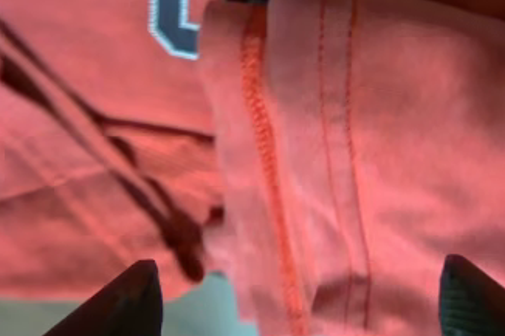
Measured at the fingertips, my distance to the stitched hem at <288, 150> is 3.9 cm.
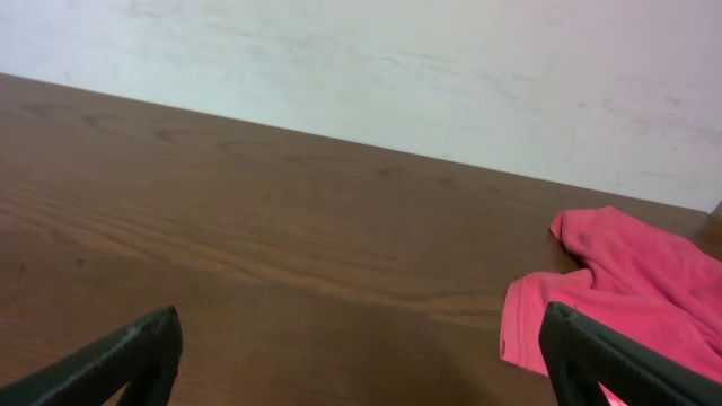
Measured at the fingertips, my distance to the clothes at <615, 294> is 36.2 cm.
